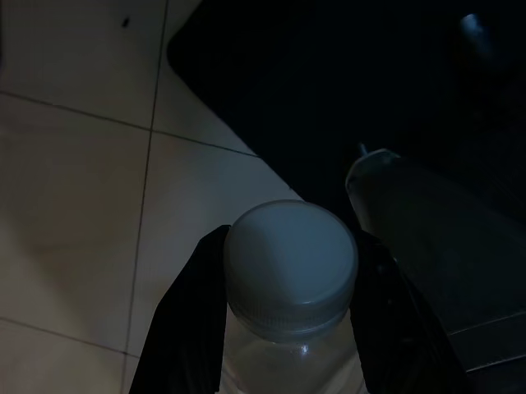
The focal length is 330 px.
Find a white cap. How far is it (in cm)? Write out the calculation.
Position in the image: (291, 254)
Edges: (290, 200), (290, 341)
Size in pixels = 341 - 200 = 141 px
Physical size ≈ 3.8 cm
Distance = focal length × physical size / size in pixels = 330 × 3.8 / 141 = 8.9 cm
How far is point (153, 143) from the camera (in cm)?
47.0
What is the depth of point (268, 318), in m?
0.08
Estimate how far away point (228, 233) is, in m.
0.09
